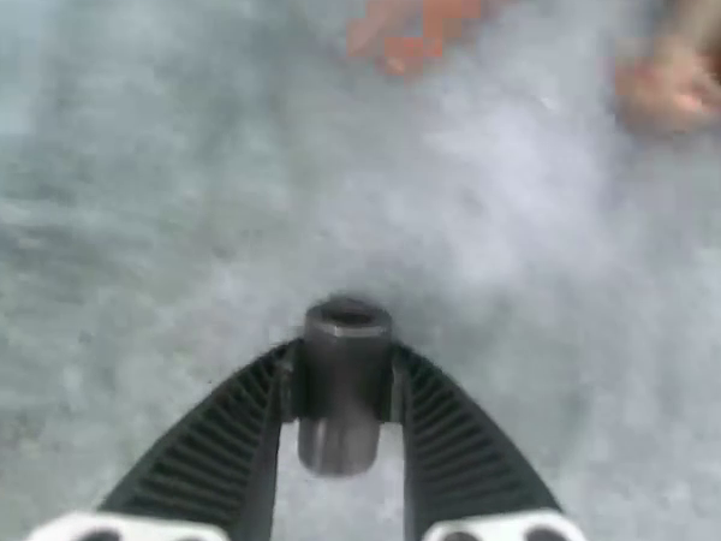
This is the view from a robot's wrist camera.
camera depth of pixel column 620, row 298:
11.5 cm
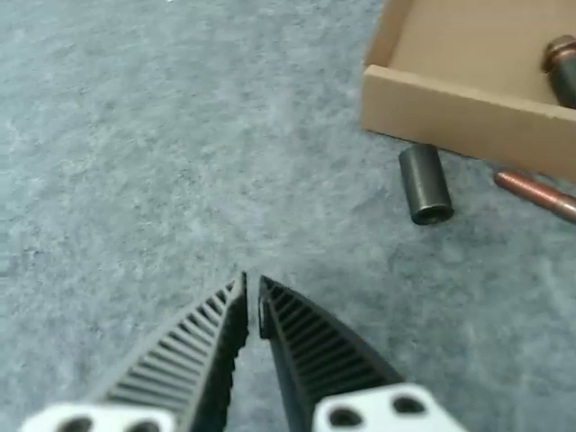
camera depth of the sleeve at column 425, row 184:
18.1 cm
